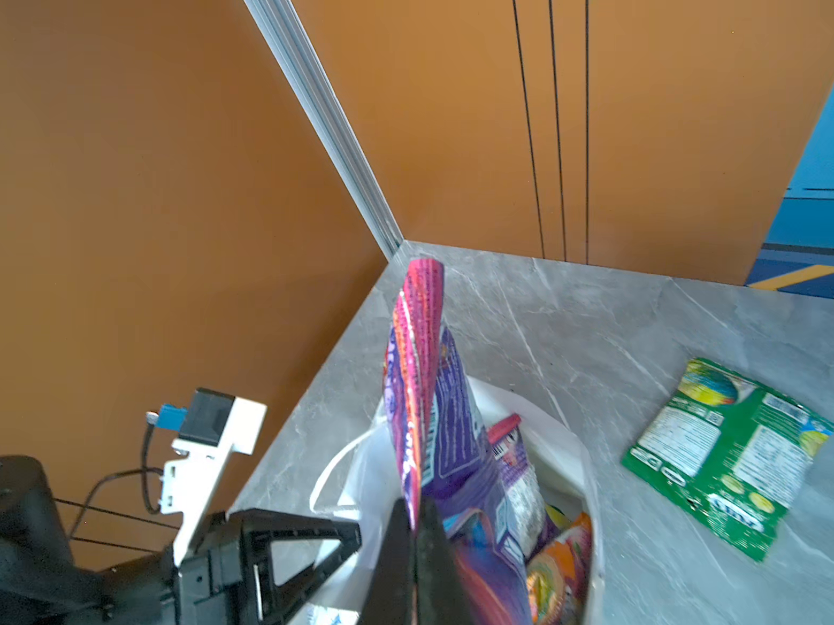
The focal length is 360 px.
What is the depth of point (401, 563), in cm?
7.1
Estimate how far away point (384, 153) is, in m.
0.66
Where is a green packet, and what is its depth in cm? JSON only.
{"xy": [731, 442], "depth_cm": 38.1}
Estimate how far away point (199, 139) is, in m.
0.49
